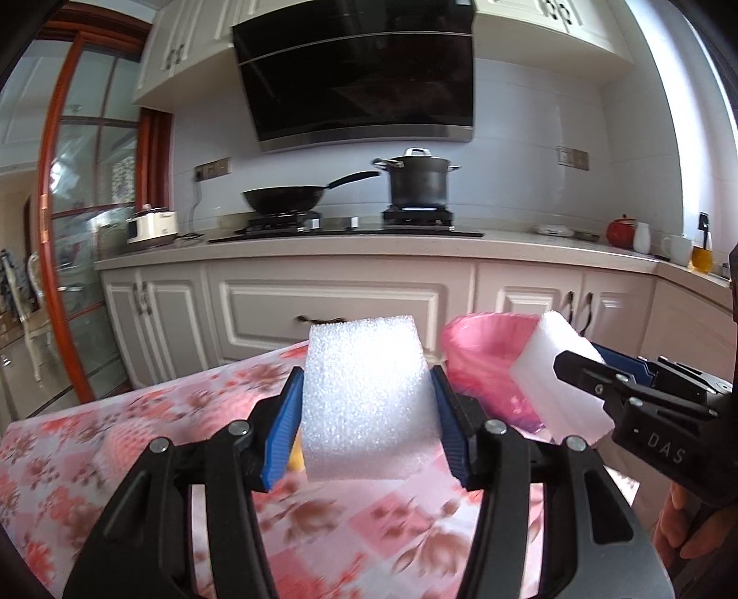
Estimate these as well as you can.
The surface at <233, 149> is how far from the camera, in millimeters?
1180

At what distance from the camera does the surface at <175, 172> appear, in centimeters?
127.5

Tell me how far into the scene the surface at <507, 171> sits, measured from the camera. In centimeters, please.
101.0

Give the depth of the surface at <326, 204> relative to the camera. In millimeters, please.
1198

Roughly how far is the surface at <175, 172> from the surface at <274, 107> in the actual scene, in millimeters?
845

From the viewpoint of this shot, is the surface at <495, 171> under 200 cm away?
yes

